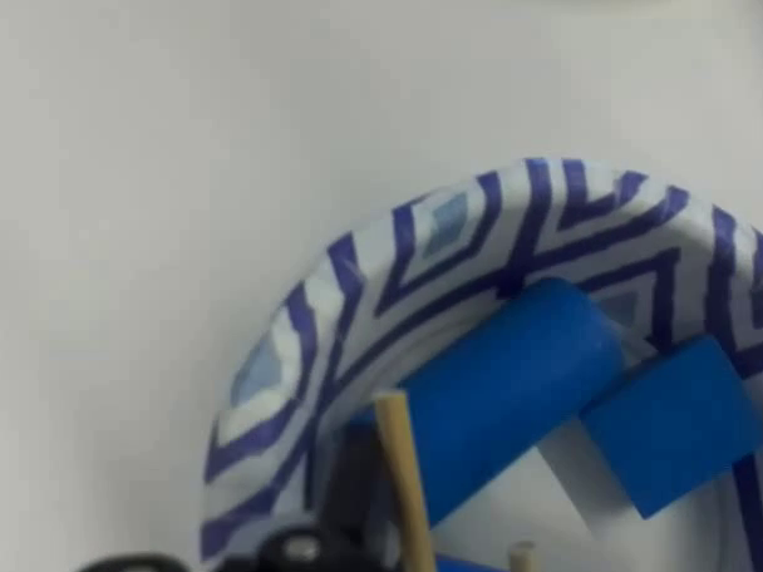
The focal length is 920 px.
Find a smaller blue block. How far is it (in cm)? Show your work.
Pixel: (677, 427)
Opposite edges: (609, 466), (742, 383)
Size in pixels = sqrt((742 - 609)**2 + (466 - 383)**2) = 157 px
Real size ~ 3.7 cm
Distance from the camera = focal length * real size / size in pixels = 920 * 3.7 / 157 = 21.7 cm
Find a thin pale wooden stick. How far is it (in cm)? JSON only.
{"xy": [392, 408], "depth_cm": 16.1}
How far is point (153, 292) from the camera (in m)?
0.205
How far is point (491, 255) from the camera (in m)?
0.200
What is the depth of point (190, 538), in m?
0.201
